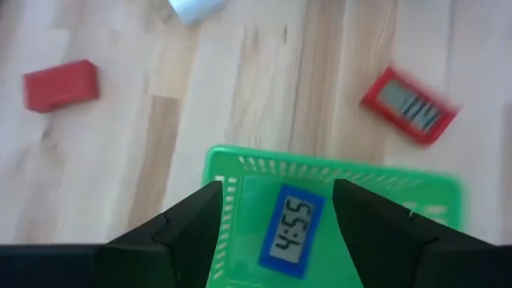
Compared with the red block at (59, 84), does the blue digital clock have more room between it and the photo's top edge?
yes
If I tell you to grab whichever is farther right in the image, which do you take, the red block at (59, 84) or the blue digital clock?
the blue digital clock
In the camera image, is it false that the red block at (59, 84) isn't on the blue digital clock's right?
no
